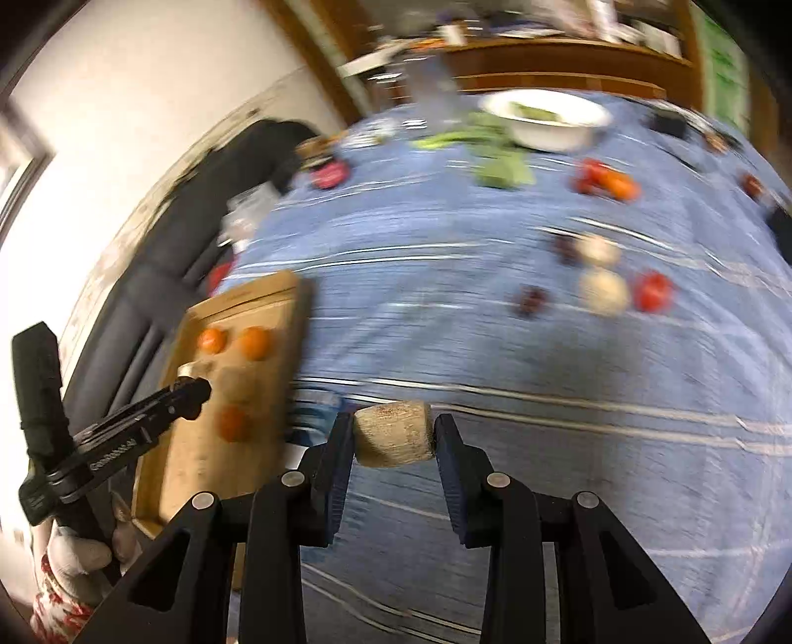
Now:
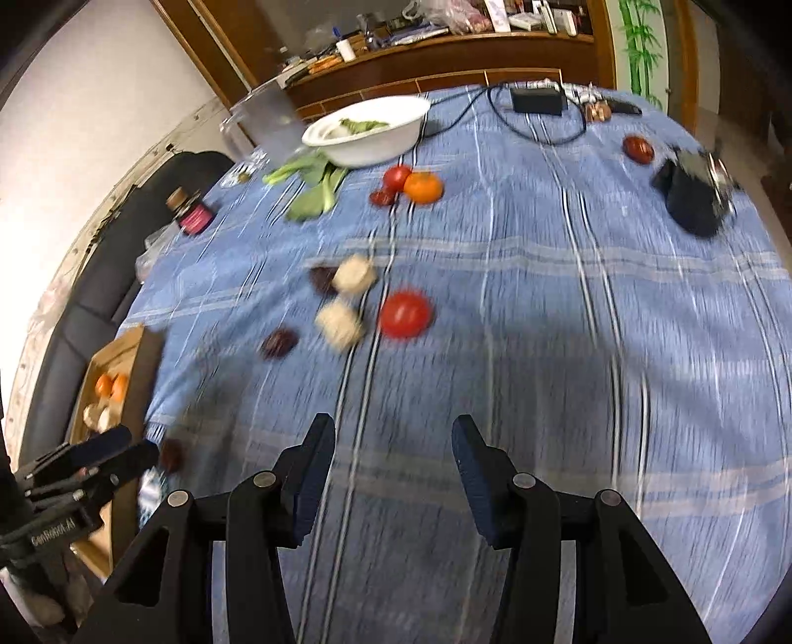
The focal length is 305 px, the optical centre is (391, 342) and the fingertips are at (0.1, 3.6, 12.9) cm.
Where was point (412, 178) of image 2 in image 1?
[611, 173]
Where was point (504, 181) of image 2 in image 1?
[688, 197]
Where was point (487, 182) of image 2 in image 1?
[670, 193]
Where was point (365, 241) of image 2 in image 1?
[588, 223]
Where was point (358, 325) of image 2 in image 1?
[625, 296]
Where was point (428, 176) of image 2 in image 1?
[623, 175]
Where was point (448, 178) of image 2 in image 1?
[638, 181]
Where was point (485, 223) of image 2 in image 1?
[683, 229]
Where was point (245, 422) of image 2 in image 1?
[507, 382]
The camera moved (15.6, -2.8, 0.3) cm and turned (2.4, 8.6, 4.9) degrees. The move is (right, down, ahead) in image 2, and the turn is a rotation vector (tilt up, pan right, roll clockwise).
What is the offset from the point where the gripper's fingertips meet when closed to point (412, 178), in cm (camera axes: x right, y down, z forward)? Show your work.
In image 1: (611, 173)
Lens distortion: too large to triangulate
Depth ≈ 23.6 cm
Right of the camera ≈ 1.8 cm
Down from the camera ≈ -14.2 cm
Offset = (right, down, depth) − fingertips = (1.8, -14.2, 23.6) − (0.1, 3.6, 12.9) = (1.7, -17.8, 10.7) cm
Between the fingers? no
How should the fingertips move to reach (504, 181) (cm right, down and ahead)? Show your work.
In image 1: (688, 197)
Lens distortion: too large to triangulate
Depth ≈ 19.5 cm
Right of the camera ≈ 8.6 cm
Down from the camera ≈ -12.1 cm
Offset = (right, down, depth) − fingertips = (8.6, -12.1, 19.5) − (0.1, 3.6, 12.9) = (8.5, -15.7, 6.6) cm
Between the fingers? no
